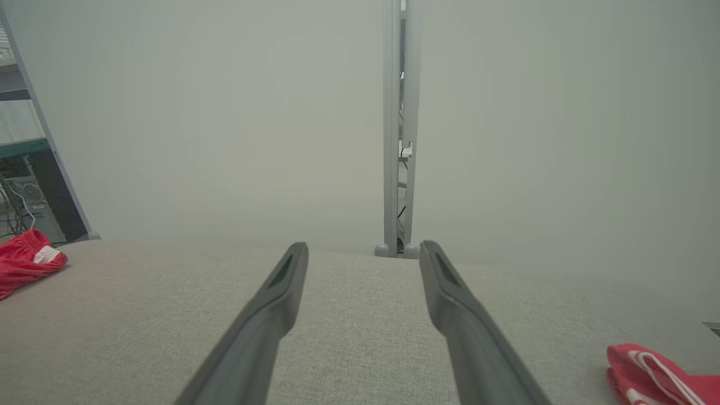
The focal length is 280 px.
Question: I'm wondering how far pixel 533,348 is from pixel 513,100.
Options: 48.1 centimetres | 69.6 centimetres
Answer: 48.1 centimetres

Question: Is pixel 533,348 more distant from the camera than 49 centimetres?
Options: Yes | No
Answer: No

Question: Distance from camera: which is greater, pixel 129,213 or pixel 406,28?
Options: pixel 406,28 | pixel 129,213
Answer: pixel 129,213

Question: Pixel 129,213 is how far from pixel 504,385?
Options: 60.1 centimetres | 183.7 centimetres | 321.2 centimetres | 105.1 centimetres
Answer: 105.1 centimetres

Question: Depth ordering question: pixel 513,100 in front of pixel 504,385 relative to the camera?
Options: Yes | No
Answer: No

